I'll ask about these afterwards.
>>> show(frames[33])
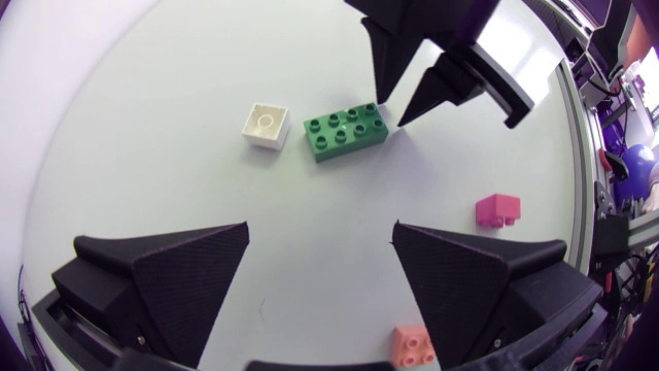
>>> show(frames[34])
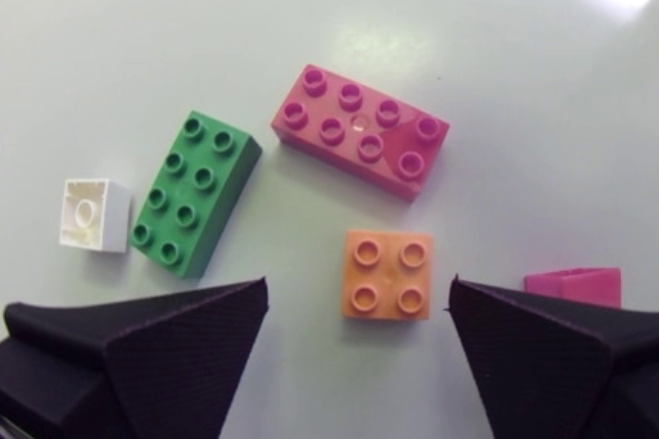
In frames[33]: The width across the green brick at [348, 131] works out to 3.5 cm.
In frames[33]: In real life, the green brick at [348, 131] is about 6.2 cm long.
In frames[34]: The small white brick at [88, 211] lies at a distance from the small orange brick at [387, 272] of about 13.3 cm.
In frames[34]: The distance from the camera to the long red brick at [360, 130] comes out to 12.9 cm.
